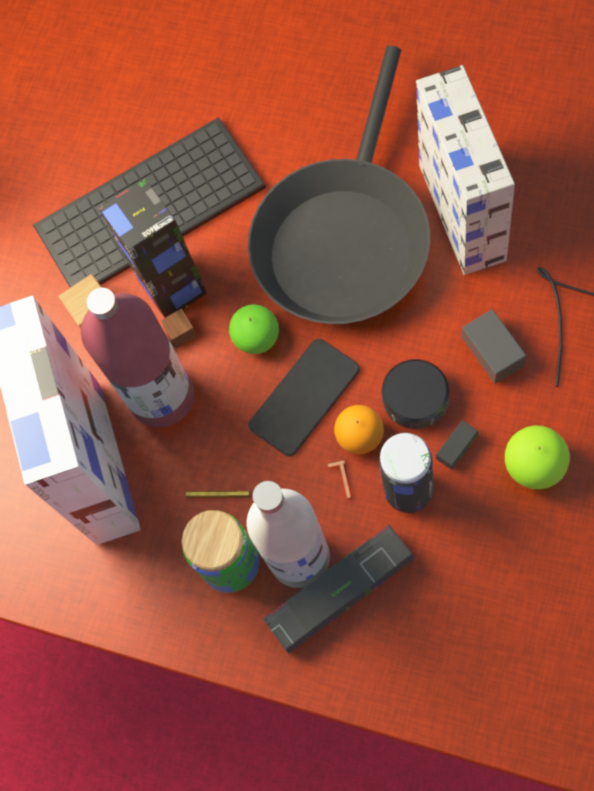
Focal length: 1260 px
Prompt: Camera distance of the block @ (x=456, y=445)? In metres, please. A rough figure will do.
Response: 1.6 metres

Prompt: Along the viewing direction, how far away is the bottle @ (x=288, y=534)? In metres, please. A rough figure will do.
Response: 1.4 metres

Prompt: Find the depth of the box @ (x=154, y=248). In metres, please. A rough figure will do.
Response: 1.5 metres

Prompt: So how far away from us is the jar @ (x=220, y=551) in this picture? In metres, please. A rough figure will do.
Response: 1.4 metres

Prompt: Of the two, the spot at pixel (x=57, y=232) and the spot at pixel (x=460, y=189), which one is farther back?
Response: the spot at pixel (x=57, y=232)

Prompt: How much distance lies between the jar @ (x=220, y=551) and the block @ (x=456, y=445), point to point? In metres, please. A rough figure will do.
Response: 0.3 metres

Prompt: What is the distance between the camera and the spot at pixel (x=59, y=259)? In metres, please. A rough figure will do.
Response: 1.7 metres

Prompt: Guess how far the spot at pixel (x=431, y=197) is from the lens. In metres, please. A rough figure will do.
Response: 1.7 metres

